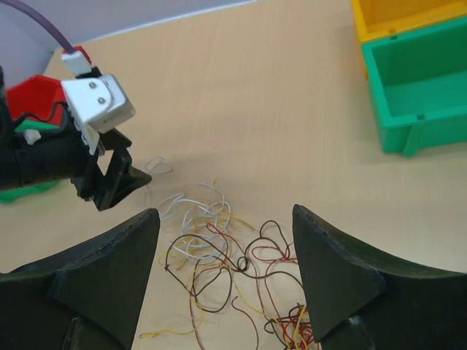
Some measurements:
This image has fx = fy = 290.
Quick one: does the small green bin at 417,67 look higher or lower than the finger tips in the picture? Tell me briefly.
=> In the picture, the small green bin at 417,67 appears higher than the finger tips.
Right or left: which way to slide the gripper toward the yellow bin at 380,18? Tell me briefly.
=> Right for the yellow bin at 380,18.
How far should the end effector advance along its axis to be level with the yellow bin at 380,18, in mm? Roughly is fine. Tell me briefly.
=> Close to 365 millimeters.
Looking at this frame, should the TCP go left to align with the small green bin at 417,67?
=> no
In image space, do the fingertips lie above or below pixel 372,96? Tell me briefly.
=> In the 2D image, the fingertips are below pixel 372,96.
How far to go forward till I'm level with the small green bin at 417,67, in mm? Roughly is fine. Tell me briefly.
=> 249 millimeters in the pointing direction.
